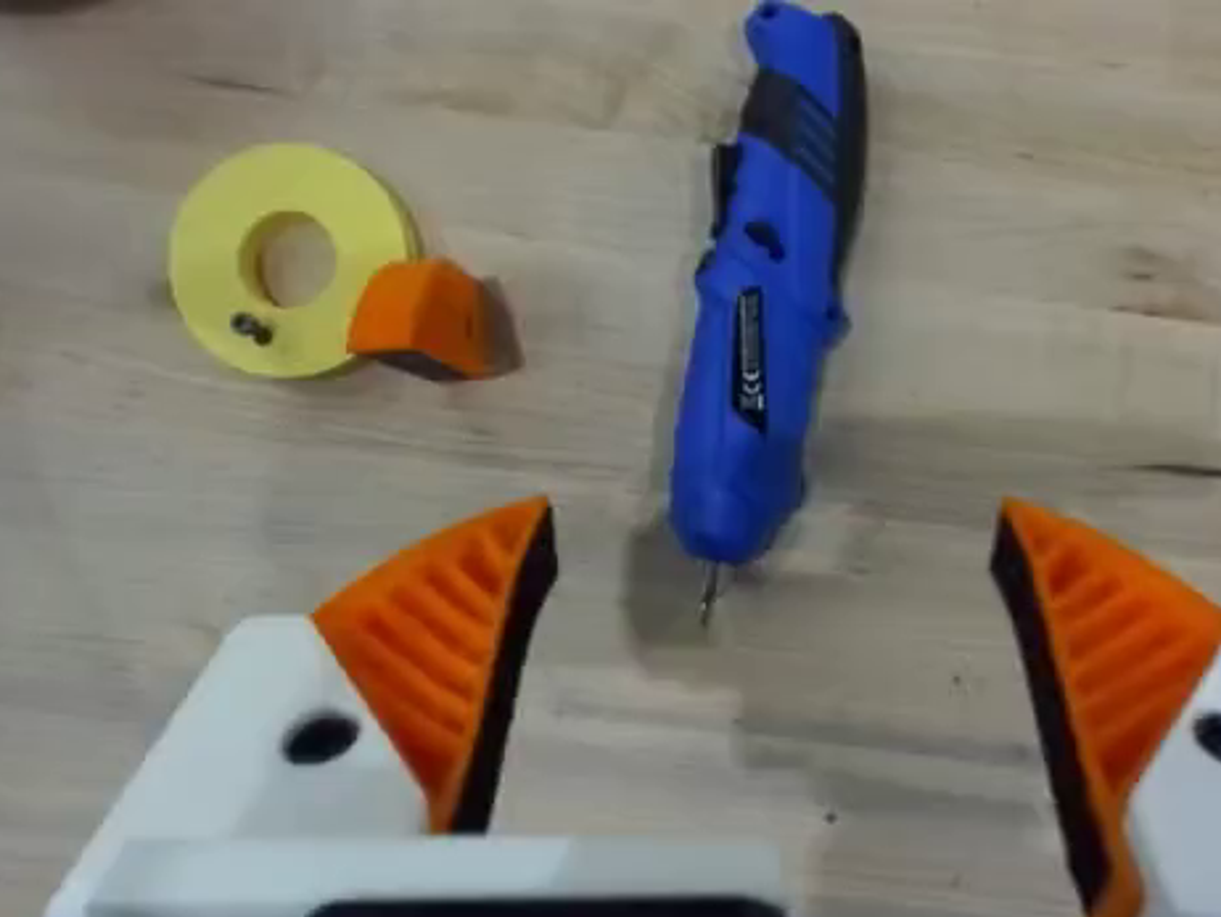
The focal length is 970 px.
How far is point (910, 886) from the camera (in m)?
0.374
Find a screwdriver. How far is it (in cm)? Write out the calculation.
Location: (765, 292)
Endpoints: (696, 305), (840, 325)
Apparent size = sqrt((840 - 696)^2 + (325 - 305)^2) = 145 px
Actual size ≈ 5.2 cm
Distance = focal length * actual size / apparent size = 970 * 5.2 / 145 = 34.8 cm
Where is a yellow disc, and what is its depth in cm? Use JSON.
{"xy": [289, 257], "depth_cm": 37.3}
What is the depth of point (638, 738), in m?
0.374
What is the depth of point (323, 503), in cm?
37.5
